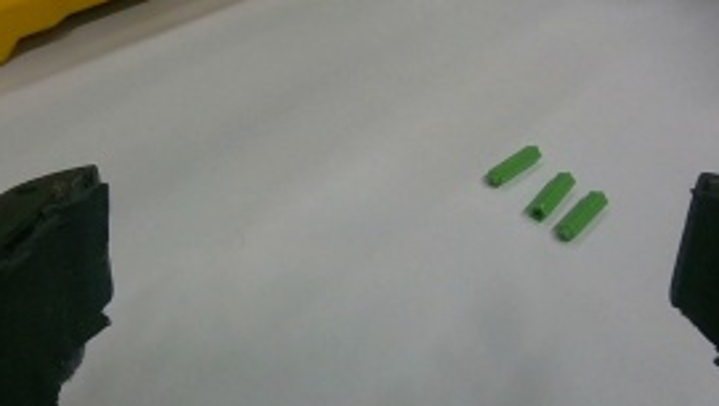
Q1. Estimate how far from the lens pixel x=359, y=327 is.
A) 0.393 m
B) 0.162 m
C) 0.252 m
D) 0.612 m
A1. B) 0.162 m

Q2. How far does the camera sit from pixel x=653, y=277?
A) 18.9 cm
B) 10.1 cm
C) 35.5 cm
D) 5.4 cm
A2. A) 18.9 cm

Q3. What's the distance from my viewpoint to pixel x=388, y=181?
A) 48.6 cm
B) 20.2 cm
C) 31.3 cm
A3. B) 20.2 cm

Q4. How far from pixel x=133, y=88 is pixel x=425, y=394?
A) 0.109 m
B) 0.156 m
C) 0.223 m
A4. B) 0.156 m

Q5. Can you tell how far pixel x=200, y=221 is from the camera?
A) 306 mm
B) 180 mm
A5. B) 180 mm

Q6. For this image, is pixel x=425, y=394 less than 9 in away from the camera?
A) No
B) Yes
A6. B) Yes

